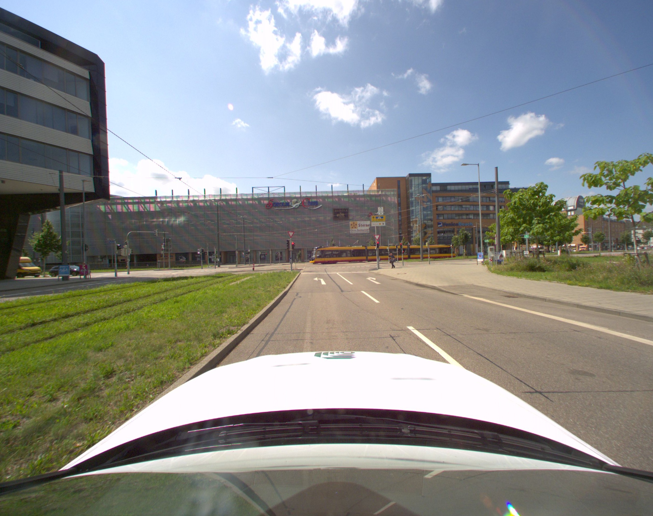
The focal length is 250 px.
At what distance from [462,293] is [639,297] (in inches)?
183

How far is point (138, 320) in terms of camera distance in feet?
19.4

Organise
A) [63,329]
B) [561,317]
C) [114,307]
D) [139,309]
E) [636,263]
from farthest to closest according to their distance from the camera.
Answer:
[636,263]
[114,307]
[139,309]
[561,317]
[63,329]

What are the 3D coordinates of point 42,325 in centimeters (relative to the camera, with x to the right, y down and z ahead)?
(-657, 154, 589)

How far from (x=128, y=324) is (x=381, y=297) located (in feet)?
24.5

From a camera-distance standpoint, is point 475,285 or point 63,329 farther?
point 475,285

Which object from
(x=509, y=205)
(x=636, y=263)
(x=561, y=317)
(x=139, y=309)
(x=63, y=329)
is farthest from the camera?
(x=509, y=205)

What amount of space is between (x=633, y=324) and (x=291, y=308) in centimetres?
789

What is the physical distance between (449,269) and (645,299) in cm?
1347

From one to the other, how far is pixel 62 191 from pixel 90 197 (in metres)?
2.18

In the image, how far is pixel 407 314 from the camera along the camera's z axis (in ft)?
21.6

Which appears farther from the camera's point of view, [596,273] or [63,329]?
[596,273]

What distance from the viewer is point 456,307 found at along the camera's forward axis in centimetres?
726

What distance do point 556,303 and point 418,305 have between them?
432 centimetres

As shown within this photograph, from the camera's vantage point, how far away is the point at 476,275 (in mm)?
14946

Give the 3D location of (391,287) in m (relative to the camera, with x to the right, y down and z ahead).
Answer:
(3.22, 1.45, 12.28)

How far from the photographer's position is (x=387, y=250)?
58.1 m

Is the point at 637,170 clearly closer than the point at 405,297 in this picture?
No

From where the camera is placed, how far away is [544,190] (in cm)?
1612

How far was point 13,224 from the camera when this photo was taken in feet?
81.6

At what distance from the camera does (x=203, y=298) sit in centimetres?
881

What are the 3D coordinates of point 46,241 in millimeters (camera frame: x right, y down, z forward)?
(-32905, -1971, 29851)

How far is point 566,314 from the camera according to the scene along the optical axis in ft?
20.0
